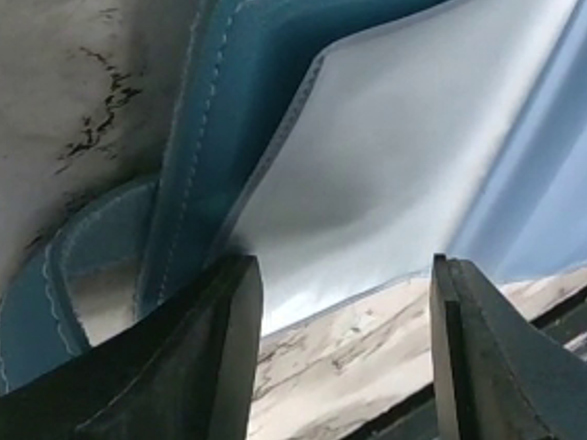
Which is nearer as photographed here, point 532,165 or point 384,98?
point 384,98

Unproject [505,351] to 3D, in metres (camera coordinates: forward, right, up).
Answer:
(0.093, 0.025, -0.015)

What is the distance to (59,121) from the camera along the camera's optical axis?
10.8 cm

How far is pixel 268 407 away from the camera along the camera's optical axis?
22.9 cm

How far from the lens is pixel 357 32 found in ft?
0.36

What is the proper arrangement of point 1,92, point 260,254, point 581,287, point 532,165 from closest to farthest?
point 1,92 → point 260,254 → point 532,165 → point 581,287

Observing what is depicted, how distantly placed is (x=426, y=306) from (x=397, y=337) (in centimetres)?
1.5

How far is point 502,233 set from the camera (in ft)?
0.59

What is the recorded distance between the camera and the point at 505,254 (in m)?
0.19

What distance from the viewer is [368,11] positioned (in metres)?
0.11

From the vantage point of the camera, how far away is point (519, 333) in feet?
0.33

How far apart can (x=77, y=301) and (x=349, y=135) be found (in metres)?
0.05

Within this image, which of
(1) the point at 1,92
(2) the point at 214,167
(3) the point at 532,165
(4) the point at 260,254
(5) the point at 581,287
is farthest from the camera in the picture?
(5) the point at 581,287

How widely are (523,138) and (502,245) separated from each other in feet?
0.11

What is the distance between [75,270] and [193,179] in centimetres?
2.5

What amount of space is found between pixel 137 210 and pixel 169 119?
0.02 meters

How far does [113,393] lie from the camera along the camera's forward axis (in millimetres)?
86

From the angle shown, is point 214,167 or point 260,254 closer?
point 214,167

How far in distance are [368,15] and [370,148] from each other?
1.12 inches

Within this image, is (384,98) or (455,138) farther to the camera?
(455,138)

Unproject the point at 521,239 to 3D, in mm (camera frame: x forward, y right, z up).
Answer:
(183, 52, -5)

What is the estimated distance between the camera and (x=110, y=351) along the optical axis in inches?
3.90

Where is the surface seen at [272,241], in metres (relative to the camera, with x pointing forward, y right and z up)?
(0.142, -0.003, -0.004)
